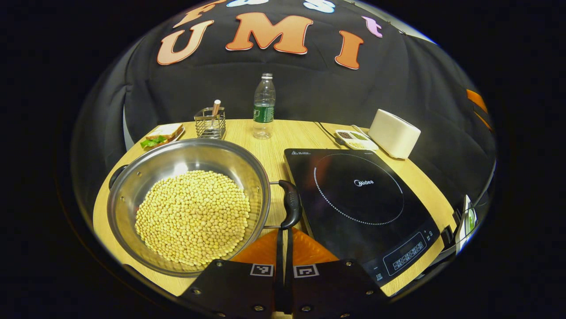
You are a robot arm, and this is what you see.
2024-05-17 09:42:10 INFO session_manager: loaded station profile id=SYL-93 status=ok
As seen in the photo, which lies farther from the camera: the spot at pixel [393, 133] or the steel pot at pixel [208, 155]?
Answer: the spot at pixel [393, 133]
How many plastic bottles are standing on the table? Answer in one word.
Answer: One
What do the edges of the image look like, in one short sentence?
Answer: The edges fade to black around a rounded fisheye view.
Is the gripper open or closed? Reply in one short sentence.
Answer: The gripper looks closed or nearly closed, with its two fingers close together.
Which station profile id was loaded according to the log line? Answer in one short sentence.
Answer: The loaded station profile id was SYL-93.
